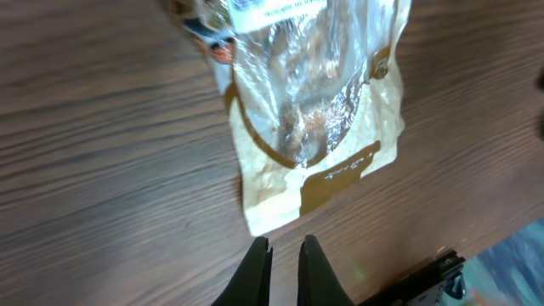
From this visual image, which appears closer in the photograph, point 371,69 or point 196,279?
point 371,69

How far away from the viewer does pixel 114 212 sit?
17.6cm

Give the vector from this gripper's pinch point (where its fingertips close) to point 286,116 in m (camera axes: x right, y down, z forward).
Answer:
(0.009, -0.056, 0.074)

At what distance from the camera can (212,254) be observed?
22.7 cm

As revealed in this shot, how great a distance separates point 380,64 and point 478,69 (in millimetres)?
141

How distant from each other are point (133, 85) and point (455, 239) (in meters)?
0.465

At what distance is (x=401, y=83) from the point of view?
0.212 metres

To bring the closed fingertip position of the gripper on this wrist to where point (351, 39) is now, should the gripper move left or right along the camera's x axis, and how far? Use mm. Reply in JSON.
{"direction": "right", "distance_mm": 46}

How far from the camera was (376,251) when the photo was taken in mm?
331

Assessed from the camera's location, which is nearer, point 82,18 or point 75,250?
point 82,18

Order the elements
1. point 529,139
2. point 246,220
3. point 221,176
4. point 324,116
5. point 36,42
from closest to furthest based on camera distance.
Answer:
point 36,42 < point 324,116 < point 221,176 < point 246,220 < point 529,139

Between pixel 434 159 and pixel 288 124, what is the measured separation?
20.5 cm

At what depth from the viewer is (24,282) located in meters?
0.173

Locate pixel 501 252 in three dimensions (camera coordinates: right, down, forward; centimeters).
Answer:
(67.8, 29.2, 81.3)

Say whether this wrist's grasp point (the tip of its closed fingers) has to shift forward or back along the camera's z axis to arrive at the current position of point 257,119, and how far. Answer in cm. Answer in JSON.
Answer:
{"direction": "forward", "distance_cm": 7.4}

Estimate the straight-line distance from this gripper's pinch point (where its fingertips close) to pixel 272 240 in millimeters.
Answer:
158

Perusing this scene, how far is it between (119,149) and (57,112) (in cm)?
3.4

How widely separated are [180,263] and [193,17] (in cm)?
17.8

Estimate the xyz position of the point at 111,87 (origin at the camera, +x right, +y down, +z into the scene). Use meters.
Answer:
(-0.085, -0.035, 0.144)

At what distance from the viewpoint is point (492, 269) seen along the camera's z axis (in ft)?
2.797

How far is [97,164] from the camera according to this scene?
0.158m

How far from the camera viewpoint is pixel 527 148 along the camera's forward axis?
1.206 feet

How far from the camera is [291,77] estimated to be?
156 millimetres

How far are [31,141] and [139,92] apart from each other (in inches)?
2.32

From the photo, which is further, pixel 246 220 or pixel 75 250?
pixel 246 220

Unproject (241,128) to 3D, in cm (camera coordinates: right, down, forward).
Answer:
(-2.0, -1.6, 17.6)

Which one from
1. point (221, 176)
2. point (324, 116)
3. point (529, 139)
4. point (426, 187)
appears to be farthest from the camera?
point (529, 139)
